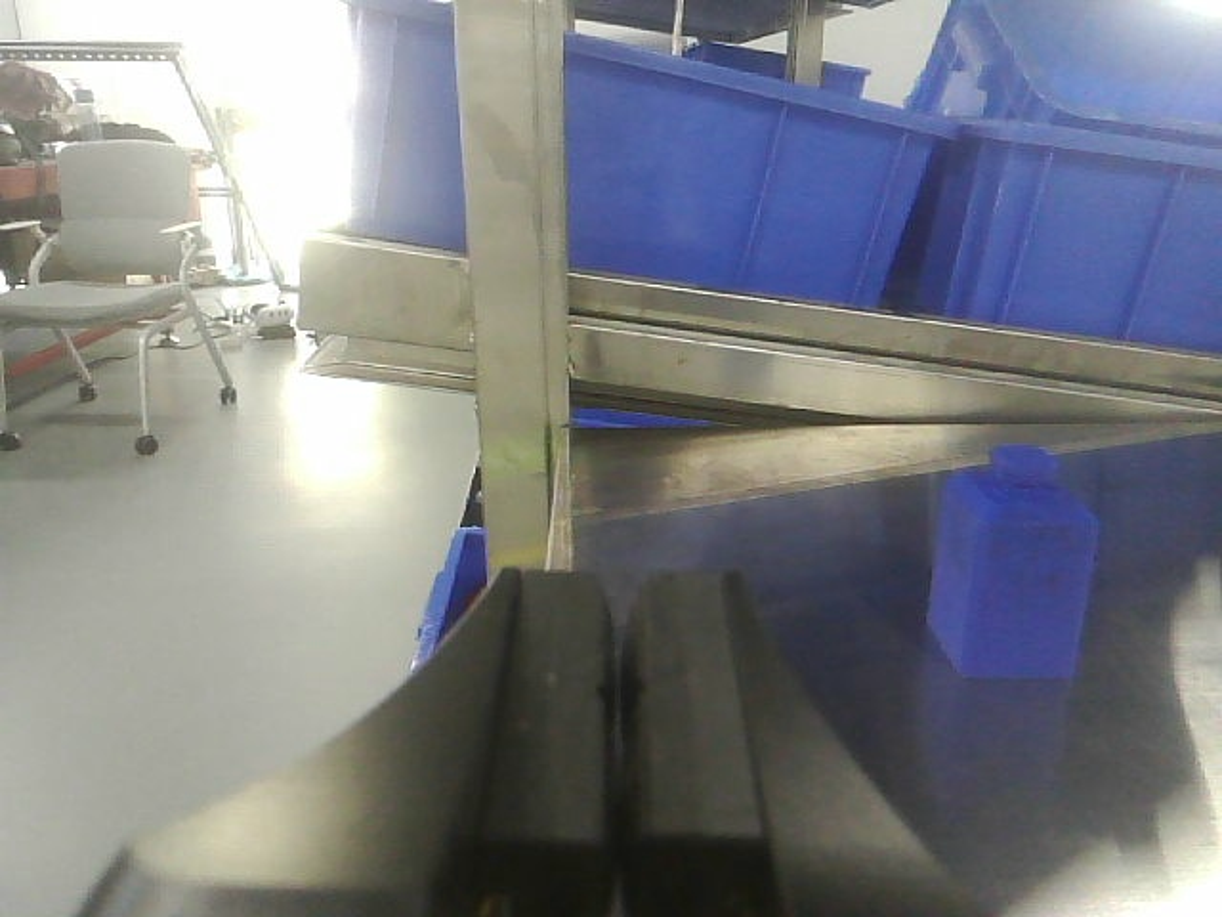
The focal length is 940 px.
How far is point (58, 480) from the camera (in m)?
2.500
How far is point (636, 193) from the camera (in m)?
0.722
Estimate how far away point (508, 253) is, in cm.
61.4
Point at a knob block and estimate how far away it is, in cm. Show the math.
Position in the image: (1012, 562)
Endpoints: (1003, 678), (1025, 445)
Size in the image = √((1025 − 1003)² + (678 − 445)²) = 234 px
Physical size ≈ 9.1 cm
Depth = focal length × physical size ÷ size in the image = 940 × 9.1 ÷ 234 = 36.6 cm
